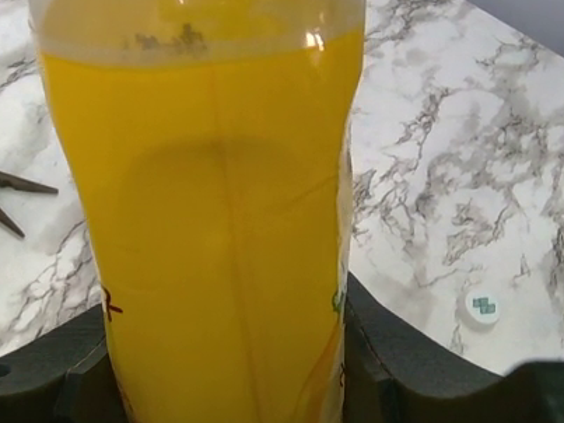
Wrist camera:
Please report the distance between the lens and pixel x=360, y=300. 4.3 inches
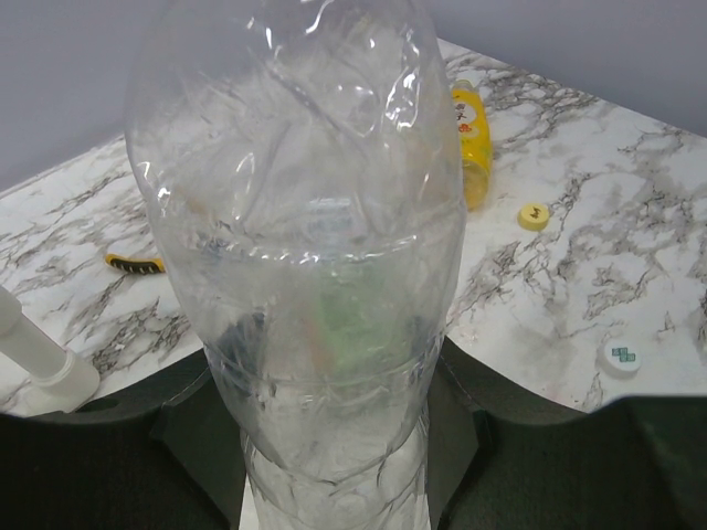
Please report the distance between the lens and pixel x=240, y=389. 4.2 inches
